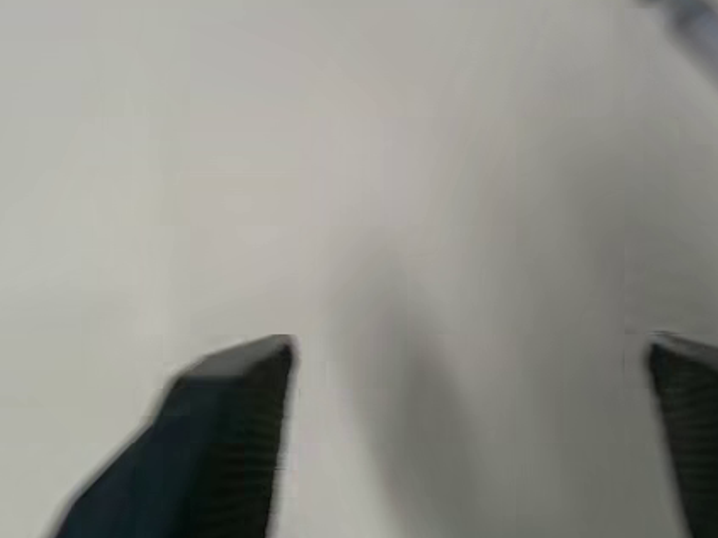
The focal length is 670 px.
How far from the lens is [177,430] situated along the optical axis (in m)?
0.068

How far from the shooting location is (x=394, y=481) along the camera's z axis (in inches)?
5.72

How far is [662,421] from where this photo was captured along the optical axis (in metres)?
0.095

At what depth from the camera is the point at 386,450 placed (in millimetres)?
148

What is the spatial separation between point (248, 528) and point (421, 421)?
7.8cm

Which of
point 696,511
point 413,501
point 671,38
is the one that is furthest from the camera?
point 671,38

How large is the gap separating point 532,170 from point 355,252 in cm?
4.9

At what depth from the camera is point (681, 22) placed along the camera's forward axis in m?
0.171

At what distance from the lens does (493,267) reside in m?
0.160

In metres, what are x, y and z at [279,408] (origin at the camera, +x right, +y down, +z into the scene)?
(-0.011, 0.020, 0.096)

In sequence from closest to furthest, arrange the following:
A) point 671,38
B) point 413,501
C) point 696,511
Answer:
1. point 696,511
2. point 413,501
3. point 671,38

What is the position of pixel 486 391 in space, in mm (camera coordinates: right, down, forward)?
(29, 28, 150)

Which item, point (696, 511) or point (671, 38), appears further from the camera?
point (671, 38)

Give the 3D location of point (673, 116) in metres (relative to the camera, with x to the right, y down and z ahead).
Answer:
(0.078, -0.038, 0.162)

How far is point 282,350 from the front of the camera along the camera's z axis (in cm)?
9.7

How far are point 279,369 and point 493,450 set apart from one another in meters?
0.069

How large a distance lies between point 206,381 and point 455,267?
0.310ft

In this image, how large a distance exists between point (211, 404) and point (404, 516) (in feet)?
0.279

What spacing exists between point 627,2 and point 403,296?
10.0 cm

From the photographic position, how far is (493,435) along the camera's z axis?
0.146 m

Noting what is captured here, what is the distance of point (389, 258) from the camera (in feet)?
0.537
